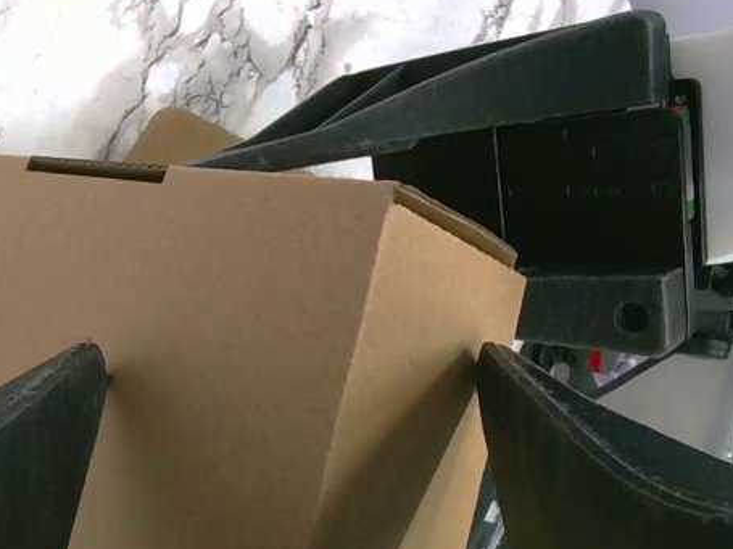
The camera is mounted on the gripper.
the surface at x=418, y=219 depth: 0.13 m
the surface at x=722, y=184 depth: 0.18 m
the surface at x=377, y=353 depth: 0.12 m
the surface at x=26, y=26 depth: 0.27 m
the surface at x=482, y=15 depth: 0.51 m
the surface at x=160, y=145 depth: 0.30 m
